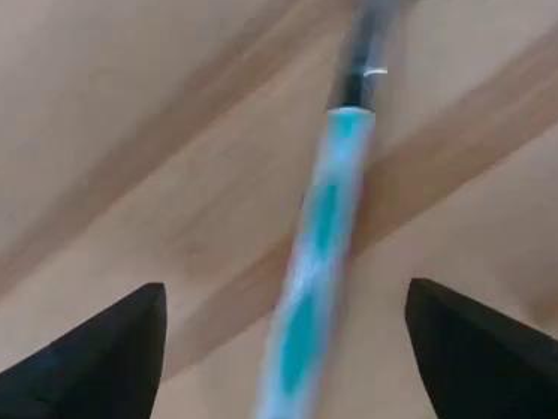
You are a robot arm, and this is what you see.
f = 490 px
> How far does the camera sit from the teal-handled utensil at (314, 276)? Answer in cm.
Roughly 11.0 cm.
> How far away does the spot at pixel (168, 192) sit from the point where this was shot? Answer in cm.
Roughly 11.7 cm.
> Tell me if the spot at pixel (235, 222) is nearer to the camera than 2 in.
No.
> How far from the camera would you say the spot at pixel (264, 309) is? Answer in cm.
Roughly 12.3 cm.
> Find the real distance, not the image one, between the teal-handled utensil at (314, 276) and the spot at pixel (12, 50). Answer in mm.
Roughly 89 mm.
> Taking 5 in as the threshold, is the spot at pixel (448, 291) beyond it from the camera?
No.
